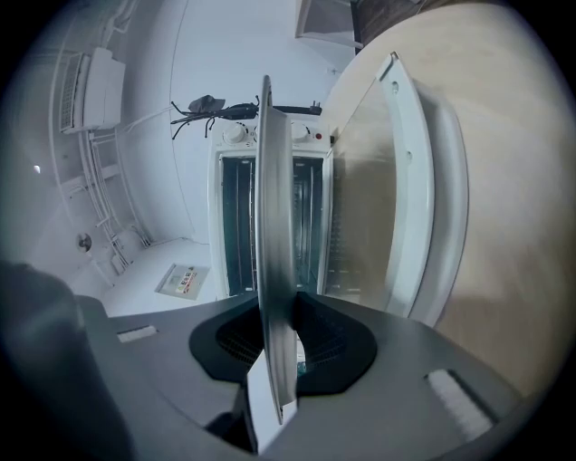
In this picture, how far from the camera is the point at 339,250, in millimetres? About 260 millimetres.
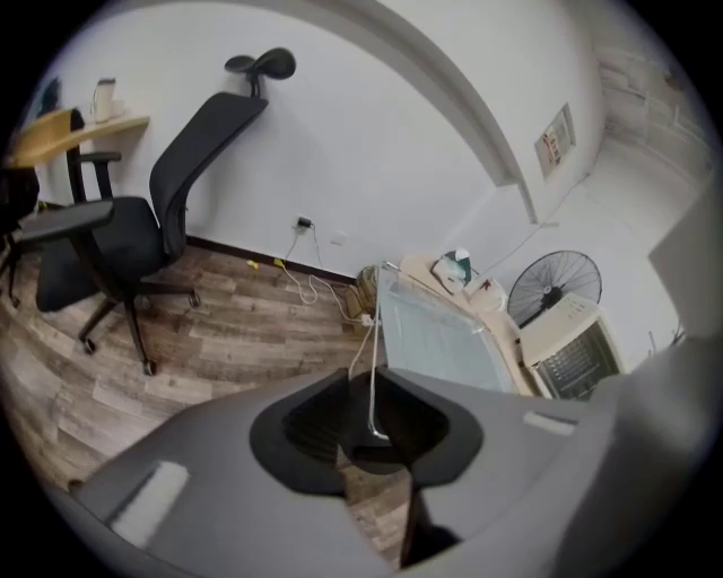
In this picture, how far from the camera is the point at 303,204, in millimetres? About 853 millimetres.
